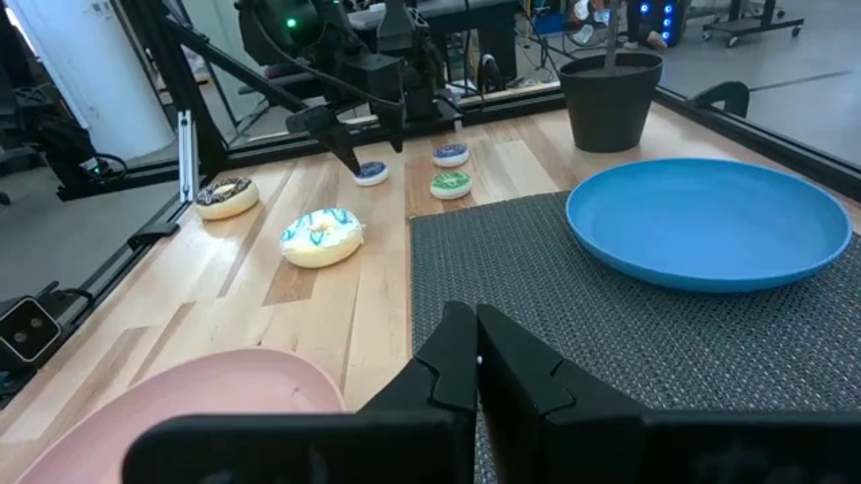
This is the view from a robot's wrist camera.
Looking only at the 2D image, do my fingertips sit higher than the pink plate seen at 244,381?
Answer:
Yes
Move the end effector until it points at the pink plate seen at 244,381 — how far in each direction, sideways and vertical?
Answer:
140 mm left, 138 mm down
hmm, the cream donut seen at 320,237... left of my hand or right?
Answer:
Left
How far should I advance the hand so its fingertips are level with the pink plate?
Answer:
155 mm
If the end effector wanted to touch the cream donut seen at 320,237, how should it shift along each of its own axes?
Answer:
118 mm left, 86 mm down, 307 mm forward
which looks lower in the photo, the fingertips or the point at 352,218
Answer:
The fingertips
